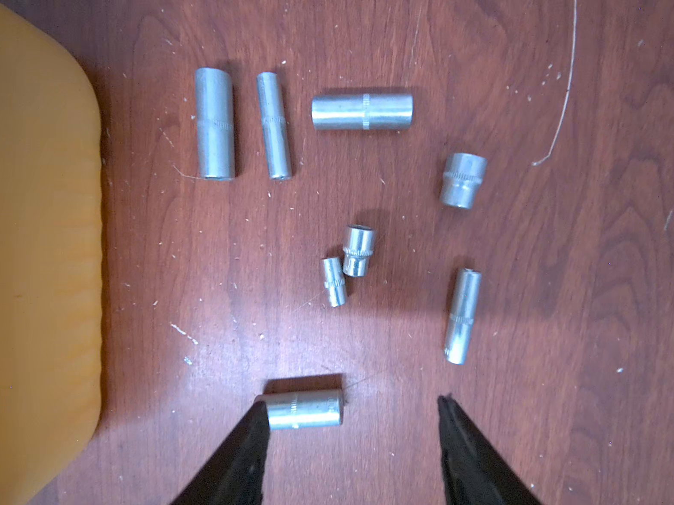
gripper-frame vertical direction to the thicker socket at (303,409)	down
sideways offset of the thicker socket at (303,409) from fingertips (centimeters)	left by 3.0
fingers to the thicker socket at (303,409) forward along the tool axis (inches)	1.5
